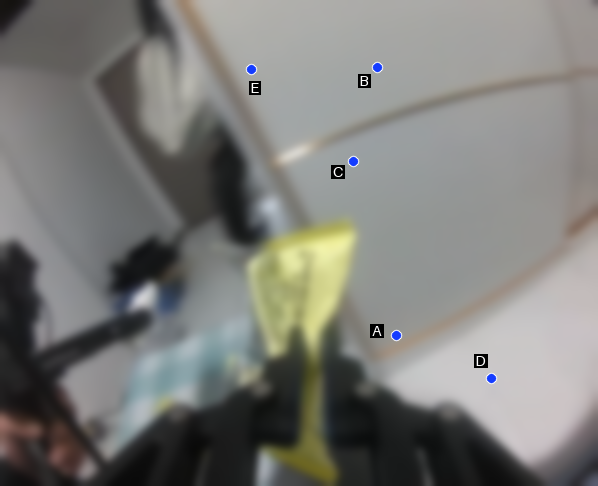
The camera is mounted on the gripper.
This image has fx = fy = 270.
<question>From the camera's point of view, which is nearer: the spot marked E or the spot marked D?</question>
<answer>spot marked E</answer>
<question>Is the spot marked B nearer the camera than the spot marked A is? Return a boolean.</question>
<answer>True</answer>
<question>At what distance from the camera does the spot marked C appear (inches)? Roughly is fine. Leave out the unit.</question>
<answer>15</answer>
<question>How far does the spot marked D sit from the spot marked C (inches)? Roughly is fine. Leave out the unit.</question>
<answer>28</answer>
